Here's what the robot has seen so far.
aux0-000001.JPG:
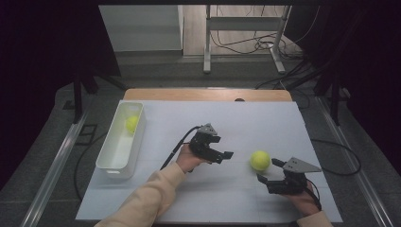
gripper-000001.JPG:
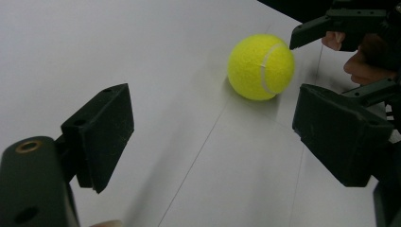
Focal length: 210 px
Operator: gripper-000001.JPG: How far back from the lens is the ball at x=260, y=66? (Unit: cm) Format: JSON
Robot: {"value_cm": 18.3}
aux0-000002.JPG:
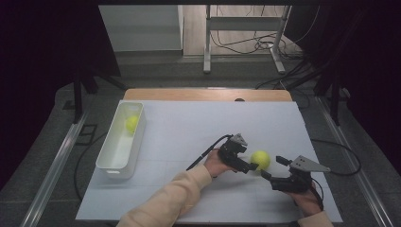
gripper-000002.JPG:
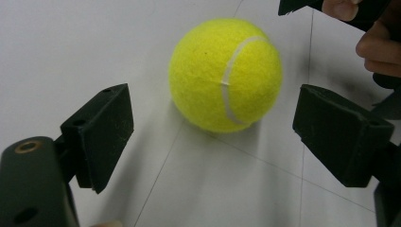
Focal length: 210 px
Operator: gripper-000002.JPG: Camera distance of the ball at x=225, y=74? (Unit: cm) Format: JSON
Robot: {"value_cm": 9.5}
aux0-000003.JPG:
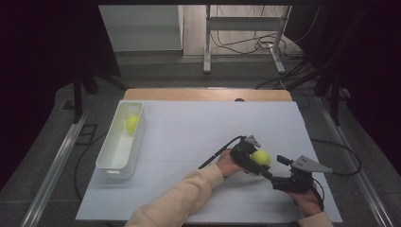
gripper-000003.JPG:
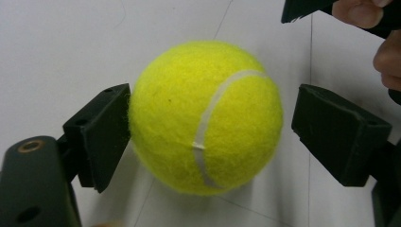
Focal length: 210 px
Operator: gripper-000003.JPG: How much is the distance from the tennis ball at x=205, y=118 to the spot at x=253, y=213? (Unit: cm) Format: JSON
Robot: {"value_cm": 7.8}
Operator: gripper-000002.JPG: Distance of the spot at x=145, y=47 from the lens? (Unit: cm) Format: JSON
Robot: {"value_cm": 16.8}
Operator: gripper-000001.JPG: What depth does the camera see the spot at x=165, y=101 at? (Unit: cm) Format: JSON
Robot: {"value_cm": 19.9}
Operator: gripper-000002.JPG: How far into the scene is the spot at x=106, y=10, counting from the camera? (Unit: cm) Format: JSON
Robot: {"value_cm": 17.9}
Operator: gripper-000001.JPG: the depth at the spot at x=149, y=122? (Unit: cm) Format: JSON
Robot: {"value_cm": 18.2}
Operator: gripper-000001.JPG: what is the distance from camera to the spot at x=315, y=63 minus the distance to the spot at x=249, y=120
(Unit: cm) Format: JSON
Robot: {"value_cm": 10.2}
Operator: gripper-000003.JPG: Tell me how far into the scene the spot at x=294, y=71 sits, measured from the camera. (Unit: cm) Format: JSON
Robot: {"value_cm": 18.5}
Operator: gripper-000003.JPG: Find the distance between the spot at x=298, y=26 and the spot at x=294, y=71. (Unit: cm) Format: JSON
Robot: {"value_cm": 7.4}
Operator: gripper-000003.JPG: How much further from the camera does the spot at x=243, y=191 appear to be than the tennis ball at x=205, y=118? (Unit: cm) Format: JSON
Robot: {"value_cm": 5.4}
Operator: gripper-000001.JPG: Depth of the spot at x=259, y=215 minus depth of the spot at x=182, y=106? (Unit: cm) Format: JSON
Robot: {"value_cm": -4.0}
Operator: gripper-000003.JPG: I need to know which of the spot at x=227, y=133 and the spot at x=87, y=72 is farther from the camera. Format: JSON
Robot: {"value": "spot at x=87, y=72"}
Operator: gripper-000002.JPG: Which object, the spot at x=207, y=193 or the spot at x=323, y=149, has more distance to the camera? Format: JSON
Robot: {"value": "spot at x=207, y=193"}
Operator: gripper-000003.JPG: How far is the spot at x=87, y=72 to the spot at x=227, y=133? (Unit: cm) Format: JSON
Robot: {"value_cm": 10.6}
